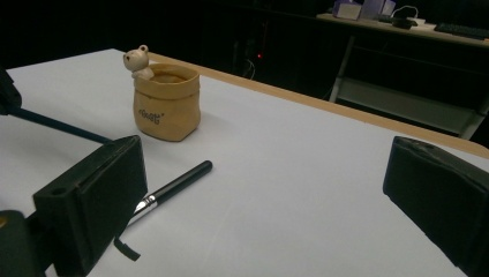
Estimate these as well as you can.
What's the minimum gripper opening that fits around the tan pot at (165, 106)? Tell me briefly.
7.6 centimetres wide.
